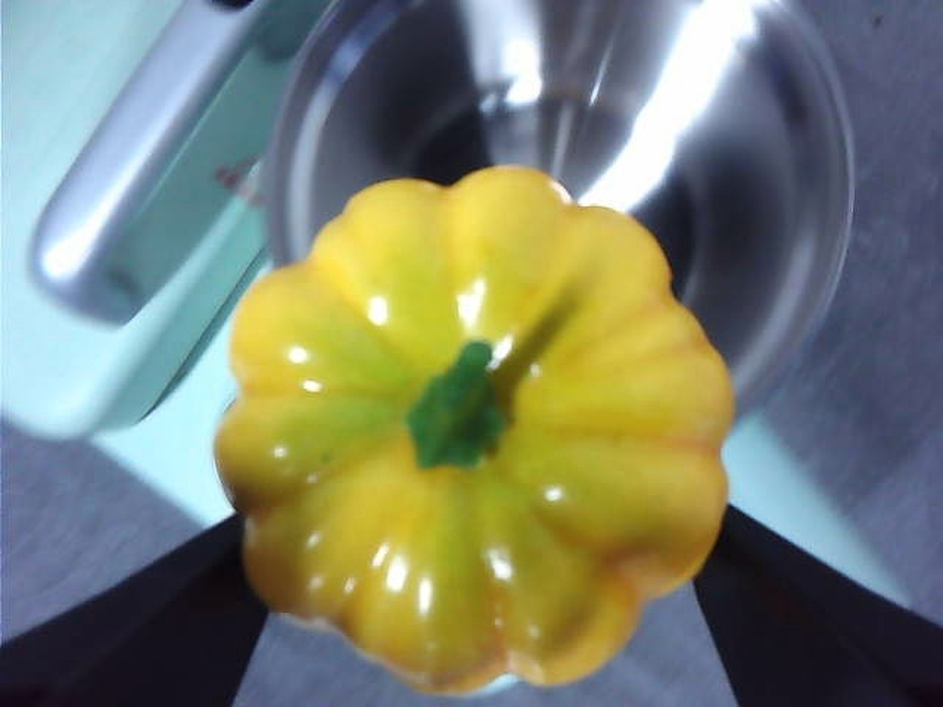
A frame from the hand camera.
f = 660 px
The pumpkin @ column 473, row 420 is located 39 millimeters from the end effector's fingertips.
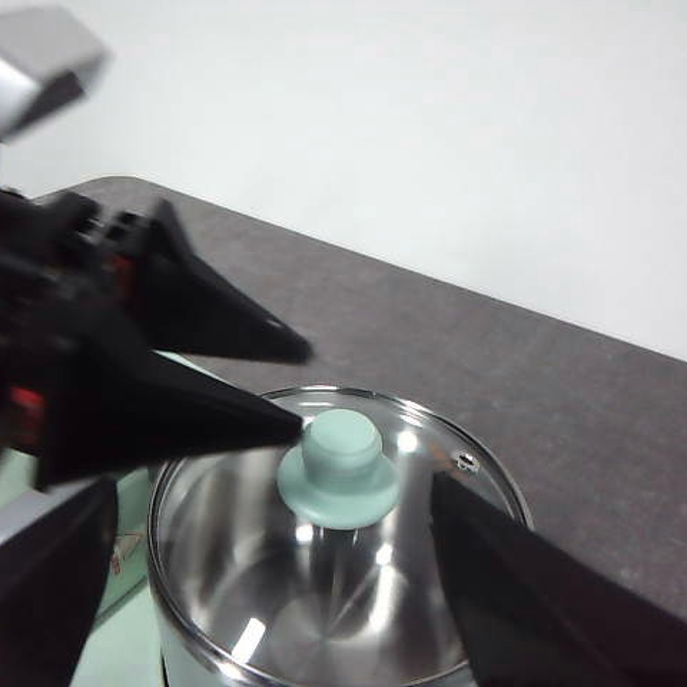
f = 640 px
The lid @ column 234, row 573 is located 196 millimeters from the end effector's fingertips.
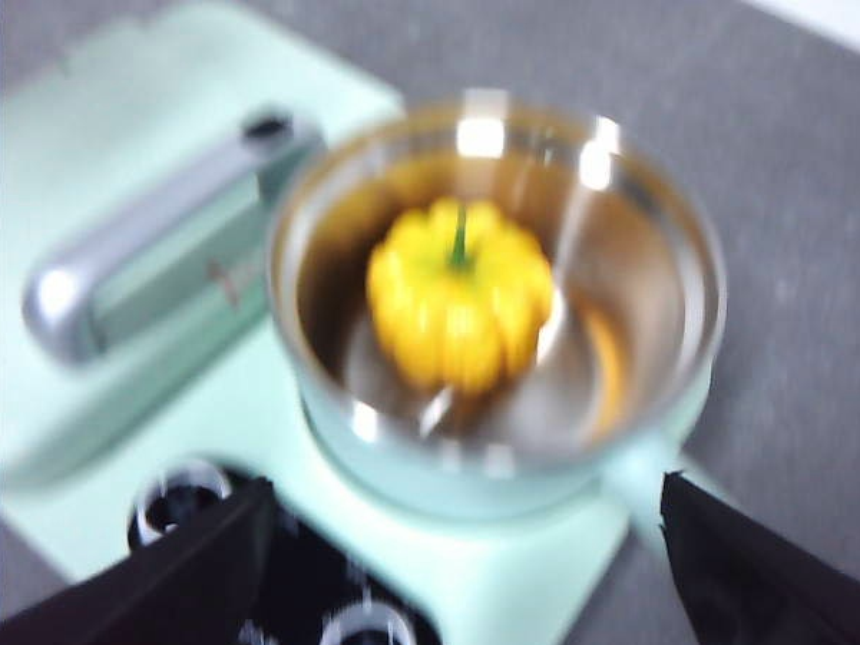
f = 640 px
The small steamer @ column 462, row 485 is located 81 millimeters from the end effector's fingertips.
